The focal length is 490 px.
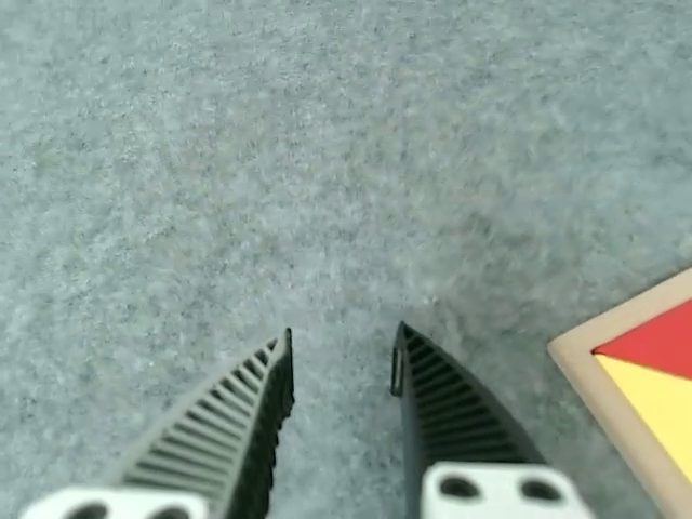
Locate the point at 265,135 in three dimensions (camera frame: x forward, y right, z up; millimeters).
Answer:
(222, -31, 54)

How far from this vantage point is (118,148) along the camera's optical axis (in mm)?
226

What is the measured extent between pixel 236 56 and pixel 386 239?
120 millimetres

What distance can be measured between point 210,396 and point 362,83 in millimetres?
170

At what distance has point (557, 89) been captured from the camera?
22.3cm

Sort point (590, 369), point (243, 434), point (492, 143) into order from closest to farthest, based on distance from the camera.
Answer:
point (243, 434) → point (590, 369) → point (492, 143)

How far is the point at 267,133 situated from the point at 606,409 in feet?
0.564

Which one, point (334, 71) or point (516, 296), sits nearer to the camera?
point (516, 296)

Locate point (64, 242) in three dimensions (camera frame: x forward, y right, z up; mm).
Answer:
(210, -115, 5)

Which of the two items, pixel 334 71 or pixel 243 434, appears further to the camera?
pixel 334 71

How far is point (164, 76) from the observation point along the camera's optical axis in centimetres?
24.0

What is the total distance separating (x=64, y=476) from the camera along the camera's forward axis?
6.92 inches

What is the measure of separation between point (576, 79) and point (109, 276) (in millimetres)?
222

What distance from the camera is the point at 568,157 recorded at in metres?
0.212

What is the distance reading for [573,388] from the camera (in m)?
0.175

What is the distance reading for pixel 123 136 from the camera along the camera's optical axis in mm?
229

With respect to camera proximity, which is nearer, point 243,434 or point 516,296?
point 243,434

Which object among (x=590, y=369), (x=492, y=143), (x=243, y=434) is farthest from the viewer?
(x=492, y=143)

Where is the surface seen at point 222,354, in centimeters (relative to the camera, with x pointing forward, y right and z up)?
(18.8, -4.3, -3.8)

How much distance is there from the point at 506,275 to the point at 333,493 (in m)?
0.102

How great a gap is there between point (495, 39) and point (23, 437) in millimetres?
259

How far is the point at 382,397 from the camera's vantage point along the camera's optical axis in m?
0.176

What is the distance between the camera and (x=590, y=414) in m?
0.172
